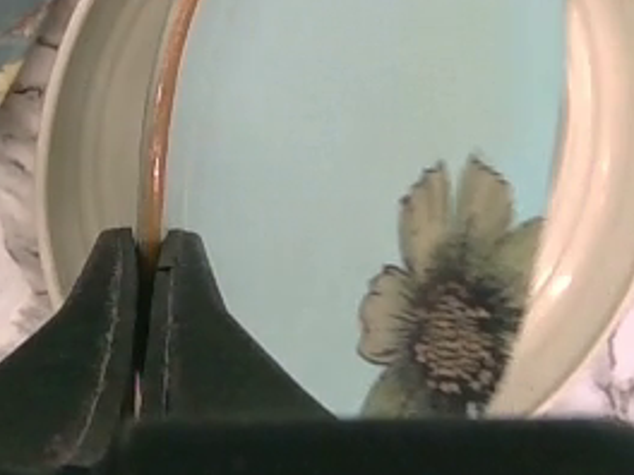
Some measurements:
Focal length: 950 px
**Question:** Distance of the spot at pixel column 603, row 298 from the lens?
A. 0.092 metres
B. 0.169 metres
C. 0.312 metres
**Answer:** C

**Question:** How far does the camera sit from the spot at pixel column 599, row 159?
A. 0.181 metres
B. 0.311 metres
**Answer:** B

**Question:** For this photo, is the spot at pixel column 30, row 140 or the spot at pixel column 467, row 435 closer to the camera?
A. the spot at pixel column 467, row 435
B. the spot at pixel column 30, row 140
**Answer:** A

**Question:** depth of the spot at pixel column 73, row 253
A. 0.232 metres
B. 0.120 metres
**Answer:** A

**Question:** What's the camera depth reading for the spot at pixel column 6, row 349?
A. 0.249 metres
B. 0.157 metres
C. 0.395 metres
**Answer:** A

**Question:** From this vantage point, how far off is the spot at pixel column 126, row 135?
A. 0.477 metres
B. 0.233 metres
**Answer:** B

